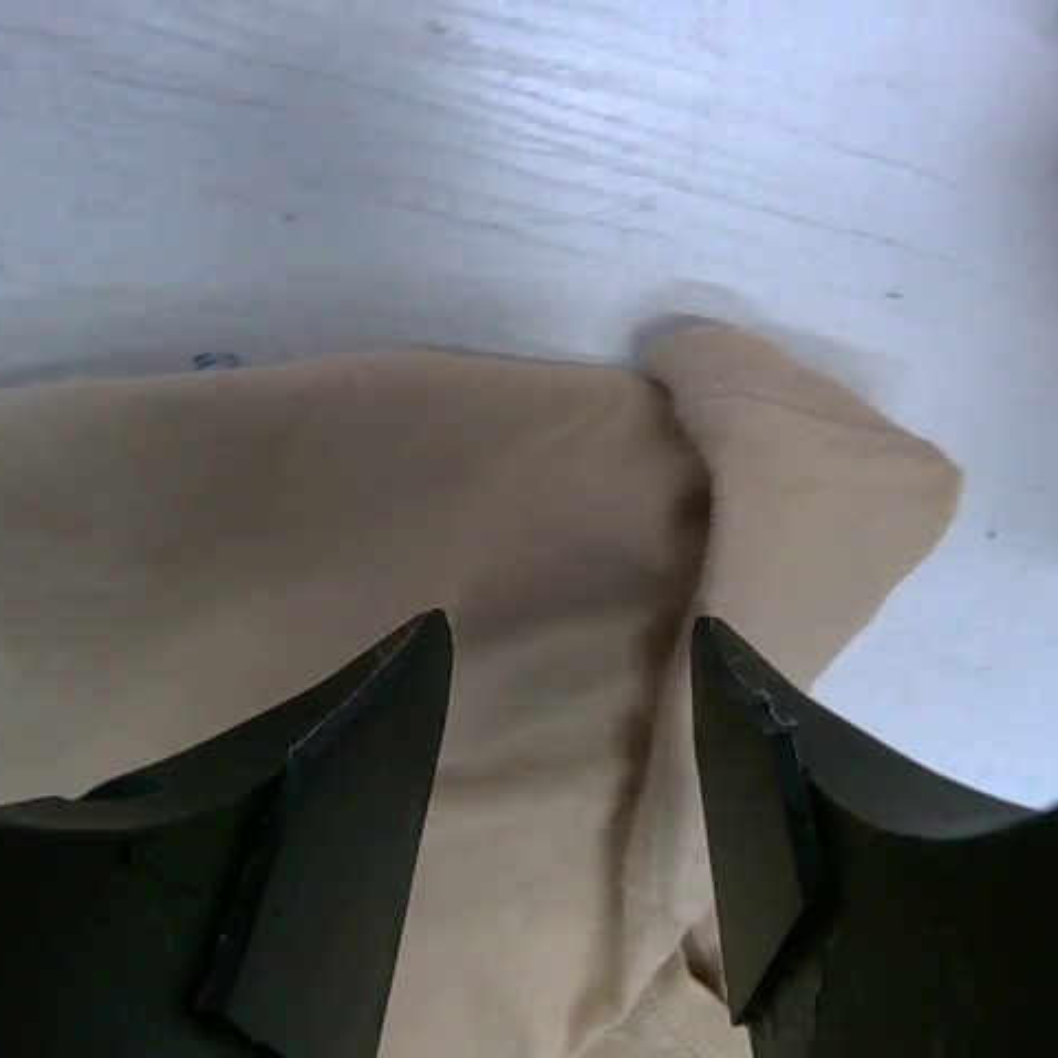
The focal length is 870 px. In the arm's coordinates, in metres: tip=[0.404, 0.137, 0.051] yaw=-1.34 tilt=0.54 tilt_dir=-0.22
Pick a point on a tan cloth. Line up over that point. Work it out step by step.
Tan cloth: pixel (135, 560)
Spot straight below the gripper: (537, 568)
Gap right in the image ≈ -0.073 m
Gap up in the image ≈ 0.010 m
Image right, in the arm's axes = (cos(yaw), sin(yaw)) = (cos(-1.34), sin(-1.34)) = (0.229, -0.973)
Image up, in the arm's axes = (-sin(yaw), cos(yaw)) = (0.973, 0.229)
Move = gap right × image right + gap up × image up = -0.073 × (0.229, -0.973) + 0.010 × (0.973, 0.229) = (-0.007, 0.073) m
Target = tip + move = (0.404, 0.137) + (-0.007, 0.073) = (0.397, 0.210) m
Length of the move = √((-0.007)² + 0.073²) = 0.073 m
Already lined up (within 0.02 m)? 0.073 ≥ 0.02, so no
